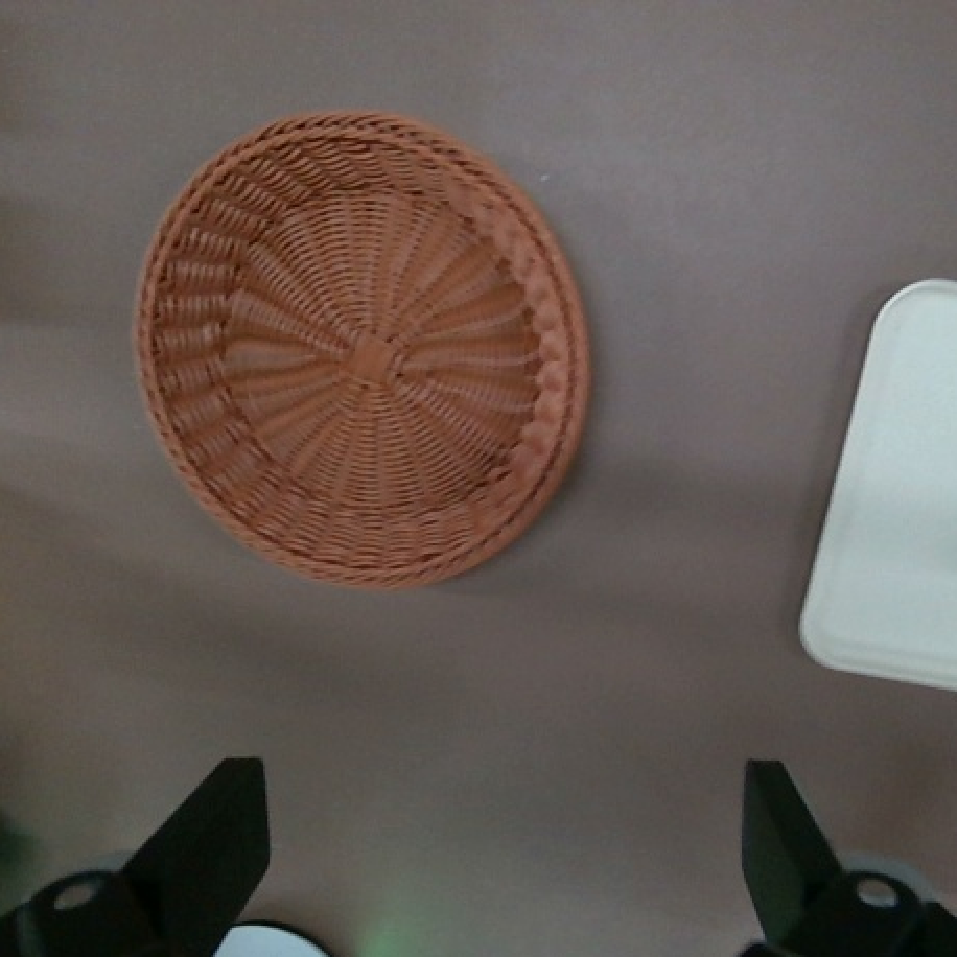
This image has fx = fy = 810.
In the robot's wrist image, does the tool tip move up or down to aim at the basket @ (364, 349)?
Direction: up.
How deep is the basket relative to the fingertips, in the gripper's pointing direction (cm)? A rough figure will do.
Close to 40 cm.
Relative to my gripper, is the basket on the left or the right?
Left, I think.
